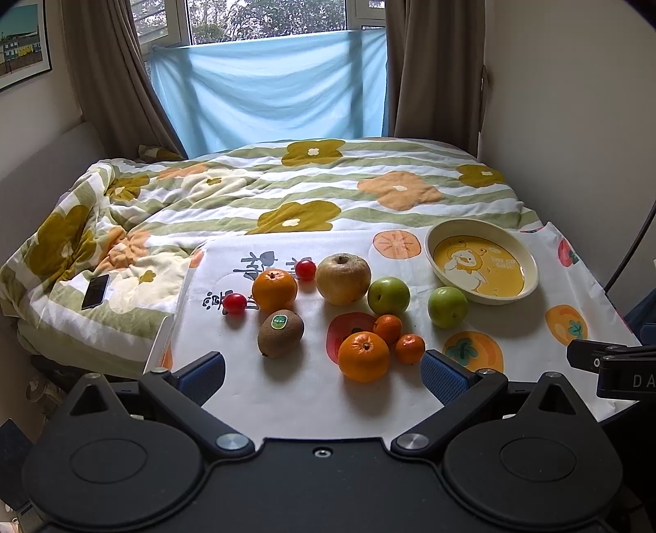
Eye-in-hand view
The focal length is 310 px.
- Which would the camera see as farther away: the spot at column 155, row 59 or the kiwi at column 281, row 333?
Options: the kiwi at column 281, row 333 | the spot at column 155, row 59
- the spot at column 155, row 59
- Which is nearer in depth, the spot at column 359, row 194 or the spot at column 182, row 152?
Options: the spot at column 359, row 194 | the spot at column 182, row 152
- the spot at column 359, row 194
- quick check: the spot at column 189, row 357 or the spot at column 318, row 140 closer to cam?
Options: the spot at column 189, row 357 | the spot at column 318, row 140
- the spot at column 189, row 357
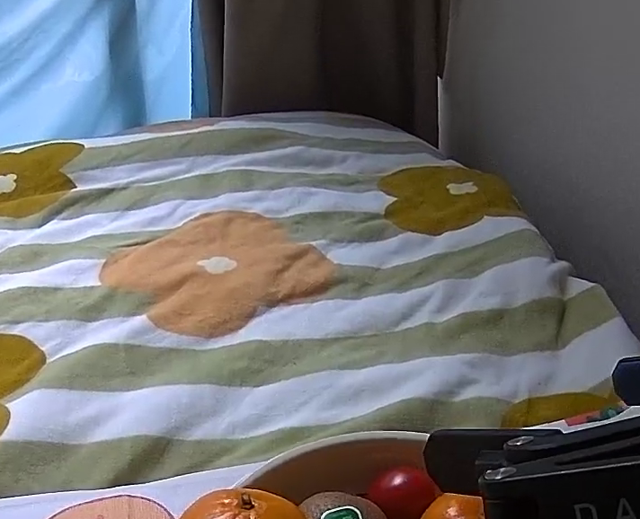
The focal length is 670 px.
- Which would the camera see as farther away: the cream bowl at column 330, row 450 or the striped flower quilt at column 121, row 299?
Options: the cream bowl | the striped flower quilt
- the striped flower quilt
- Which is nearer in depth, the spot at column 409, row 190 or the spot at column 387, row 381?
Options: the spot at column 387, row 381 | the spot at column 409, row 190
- the spot at column 387, row 381
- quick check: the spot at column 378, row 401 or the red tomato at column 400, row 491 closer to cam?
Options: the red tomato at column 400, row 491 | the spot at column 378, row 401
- the red tomato at column 400, row 491
